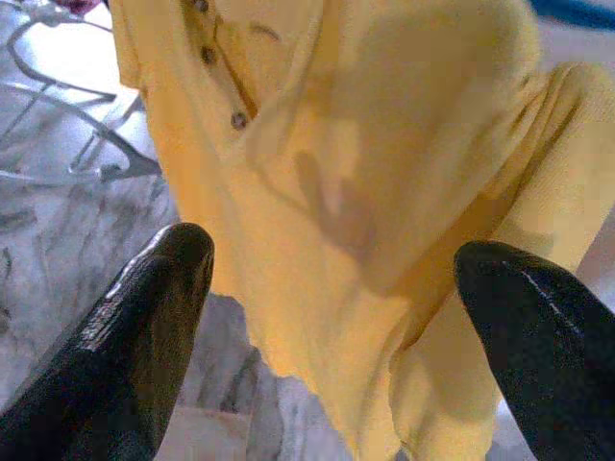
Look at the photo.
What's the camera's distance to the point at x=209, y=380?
About 73.7 cm from the camera.
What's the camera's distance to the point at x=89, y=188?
About 99.1 cm from the camera.
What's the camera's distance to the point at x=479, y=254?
About 9.4 cm from the camera.
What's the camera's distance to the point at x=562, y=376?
About 6.4 cm from the camera.
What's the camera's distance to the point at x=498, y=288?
About 8.3 cm from the camera.
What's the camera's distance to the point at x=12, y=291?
About 83.8 cm from the camera.
